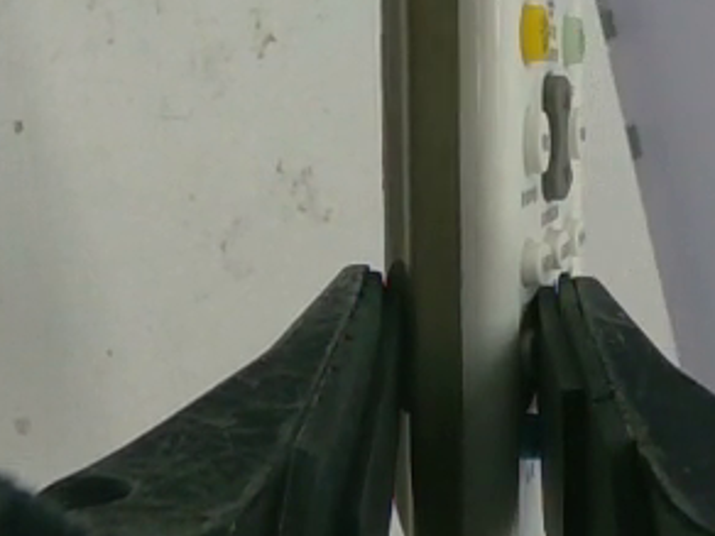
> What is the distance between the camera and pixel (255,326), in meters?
Approximately 0.43 m
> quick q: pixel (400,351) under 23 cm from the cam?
Yes
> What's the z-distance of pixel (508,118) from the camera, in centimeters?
Approximately 13 cm
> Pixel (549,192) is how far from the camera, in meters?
Approximately 0.14 m
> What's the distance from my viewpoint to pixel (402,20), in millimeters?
Approximately 127 mm
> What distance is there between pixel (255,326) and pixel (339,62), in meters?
Approximately 0.13 m
